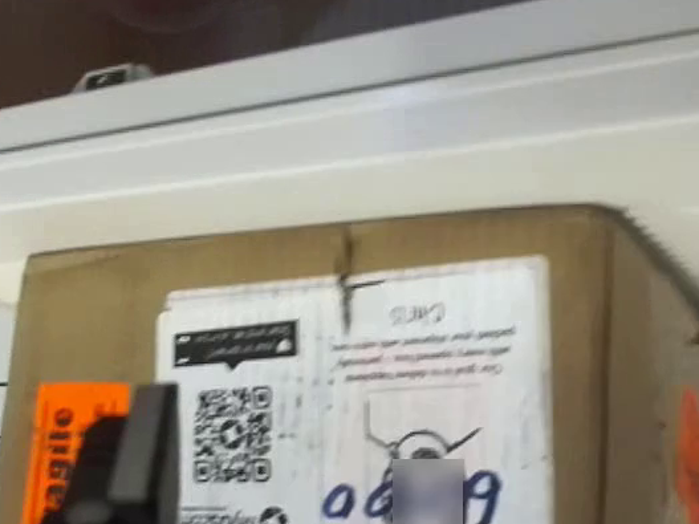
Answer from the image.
range to the surface at column 478, row 112 - 24.8 centimetres
extra camera distance the surface at column 135, row 35 compared to the surface at column 499, row 29 - 35.3 centimetres
closest between the surface at column 515, row 258 and the surface at column 232, row 25 - the surface at column 515, row 258
est. distance the surface at column 499, row 29 to the surface at column 90, row 210 - 14.9 centimetres
range to the surface at column 90, row 210 - 32.2 centimetres
the surface at column 135, row 35 ↔ the surface at column 191, row 490 distance - 34.2 centimetres
the surface at column 191, row 490 depth (from camera) - 35.7 centimetres
the surface at column 232, row 25 / the surface at column 478, row 112 distance - 39.8 centimetres
